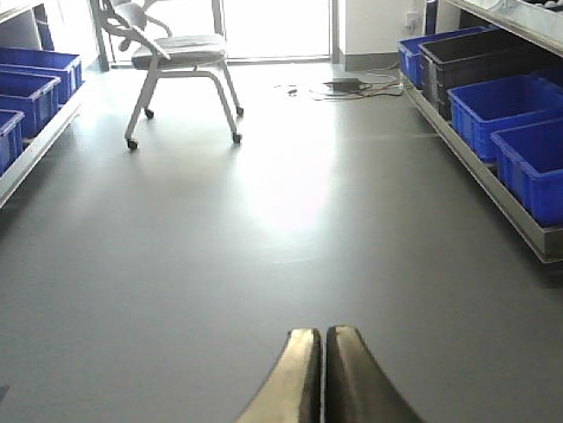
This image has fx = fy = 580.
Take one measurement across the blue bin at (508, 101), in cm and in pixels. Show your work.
True size ≈ 35.3 cm
Endpoints: (458, 133), (542, 81)
Apparent size = √((542 - 458)² + (133 - 81)²) = 99 px
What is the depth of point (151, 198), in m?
2.39
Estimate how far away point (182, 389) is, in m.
1.44
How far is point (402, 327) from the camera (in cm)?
161.9
